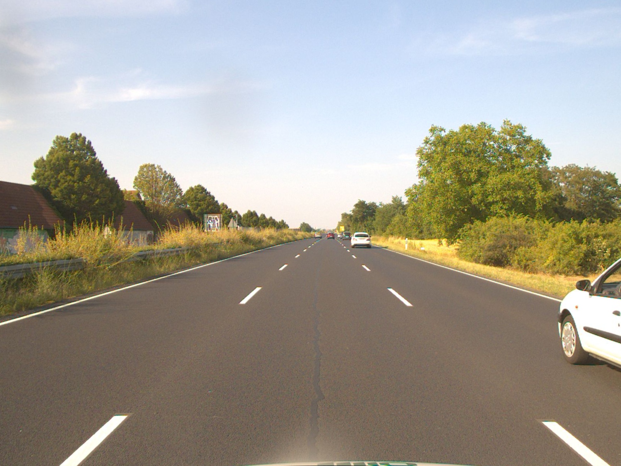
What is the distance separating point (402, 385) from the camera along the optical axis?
20.1 ft

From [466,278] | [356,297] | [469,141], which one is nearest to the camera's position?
[356,297]

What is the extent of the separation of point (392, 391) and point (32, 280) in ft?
38.3

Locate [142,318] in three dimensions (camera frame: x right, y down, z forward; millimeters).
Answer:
(-2899, 1406, 10928)

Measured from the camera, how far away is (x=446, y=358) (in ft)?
24.5

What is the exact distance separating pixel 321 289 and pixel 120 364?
9527 millimetres

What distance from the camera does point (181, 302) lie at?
44.2 feet

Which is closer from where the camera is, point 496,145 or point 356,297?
point 356,297

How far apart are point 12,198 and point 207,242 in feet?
101

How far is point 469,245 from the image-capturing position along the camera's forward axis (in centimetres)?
3451

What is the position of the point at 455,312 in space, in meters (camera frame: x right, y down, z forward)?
(2.78, 1.44, 11.88)

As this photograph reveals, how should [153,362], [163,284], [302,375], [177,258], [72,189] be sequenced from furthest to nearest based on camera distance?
[72,189] → [177,258] → [163,284] → [153,362] → [302,375]

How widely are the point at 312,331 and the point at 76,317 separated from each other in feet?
14.8

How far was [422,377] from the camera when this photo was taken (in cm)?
649

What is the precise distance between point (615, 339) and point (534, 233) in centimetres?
2863

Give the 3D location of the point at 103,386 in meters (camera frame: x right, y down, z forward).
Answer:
(-2.00, 1.41, 6.14)

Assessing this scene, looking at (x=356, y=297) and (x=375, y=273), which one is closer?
(x=356, y=297)

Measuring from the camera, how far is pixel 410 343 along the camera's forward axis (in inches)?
335

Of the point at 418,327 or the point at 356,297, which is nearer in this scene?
the point at 418,327

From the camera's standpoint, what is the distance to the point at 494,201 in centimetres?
4049

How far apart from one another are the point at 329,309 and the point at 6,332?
18.3 feet

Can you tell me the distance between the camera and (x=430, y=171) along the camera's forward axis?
1657 inches

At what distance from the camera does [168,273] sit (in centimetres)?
2164
